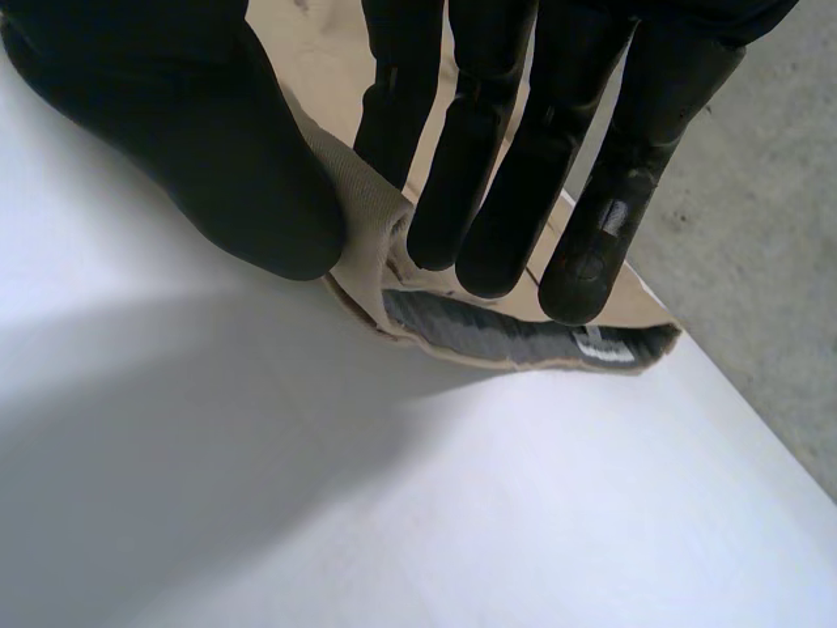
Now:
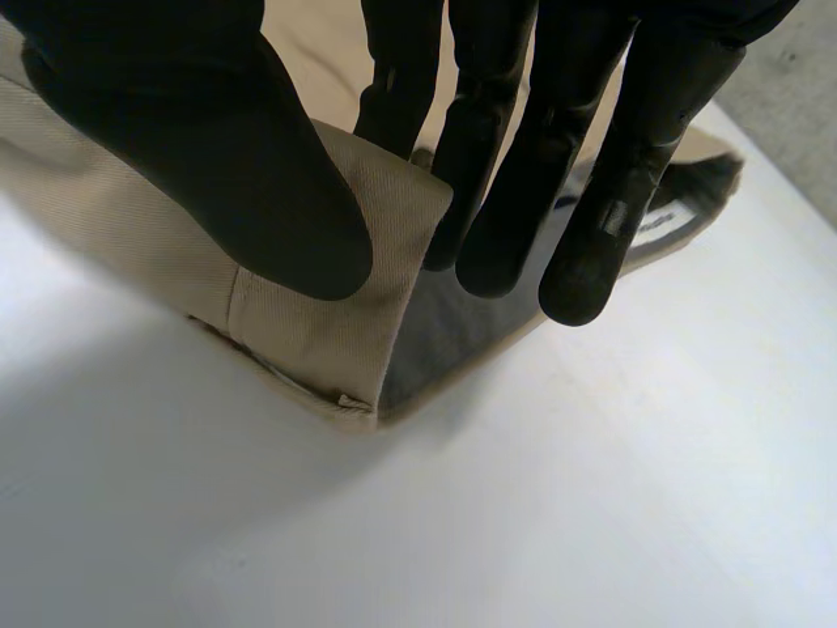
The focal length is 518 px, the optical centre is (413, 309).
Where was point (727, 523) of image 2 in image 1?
out of view
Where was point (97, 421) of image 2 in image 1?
out of view
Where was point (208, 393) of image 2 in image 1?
out of view
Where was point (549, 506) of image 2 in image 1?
out of view
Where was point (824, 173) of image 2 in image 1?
[717, 326]
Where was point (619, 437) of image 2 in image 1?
out of view
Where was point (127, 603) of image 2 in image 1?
out of view
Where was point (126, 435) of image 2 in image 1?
out of view
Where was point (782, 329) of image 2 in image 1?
[703, 525]
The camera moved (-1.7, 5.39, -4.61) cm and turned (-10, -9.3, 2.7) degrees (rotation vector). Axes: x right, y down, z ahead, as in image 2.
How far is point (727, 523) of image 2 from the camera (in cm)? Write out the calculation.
In image 1: out of view, so can't triangulate
Depth by eye ≈ 20.6 cm
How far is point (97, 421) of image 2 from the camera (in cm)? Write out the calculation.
In image 1: out of view, so can't triangulate
Depth by eye ≈ 12.3 cm
